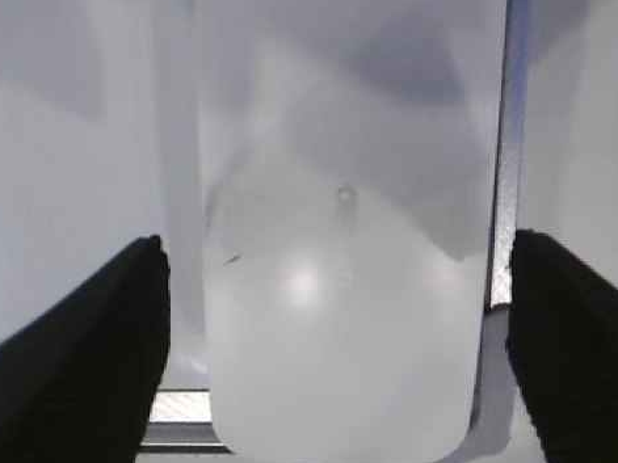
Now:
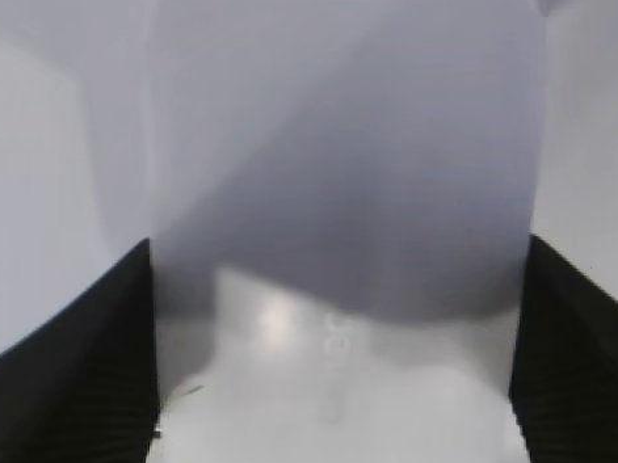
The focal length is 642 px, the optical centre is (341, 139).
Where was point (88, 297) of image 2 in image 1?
on the gripper
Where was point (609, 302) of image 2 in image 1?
on the gripper
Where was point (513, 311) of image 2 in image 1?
on the gripper
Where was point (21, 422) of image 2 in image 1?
on the gripper
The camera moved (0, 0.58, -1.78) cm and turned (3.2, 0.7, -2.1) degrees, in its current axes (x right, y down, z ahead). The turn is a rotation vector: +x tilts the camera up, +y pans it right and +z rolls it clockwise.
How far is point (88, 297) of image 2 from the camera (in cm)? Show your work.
In image 1: it moves with the camera, so can't triangulate
Estimated depth ~ 9.3 cm
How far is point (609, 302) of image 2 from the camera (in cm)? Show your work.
In image 1: it moves with the camera, so can't triangulate
Estimated depth ~ 9.3 cm
